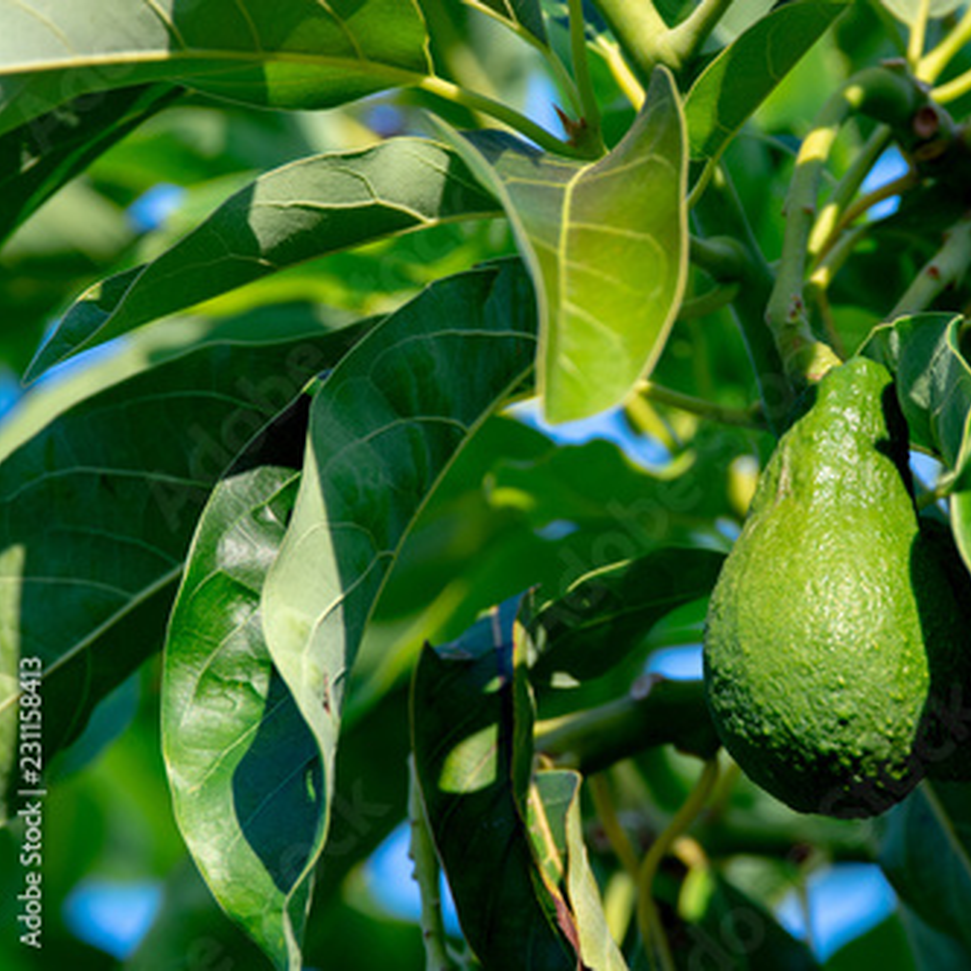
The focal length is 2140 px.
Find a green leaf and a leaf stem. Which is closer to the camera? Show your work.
Green leaf: at (386, 476), depth: about 51.1 cm
Leaf stem: at (500, 115), depth: about 57.3 cm
Compare the depths: 51.1 < 57.3
Closer to the camera: green leaf
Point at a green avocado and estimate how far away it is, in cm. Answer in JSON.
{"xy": [847, 622], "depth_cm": 47.1}
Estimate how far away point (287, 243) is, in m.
0.55
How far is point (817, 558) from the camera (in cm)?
48.1
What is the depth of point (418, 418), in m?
0.53
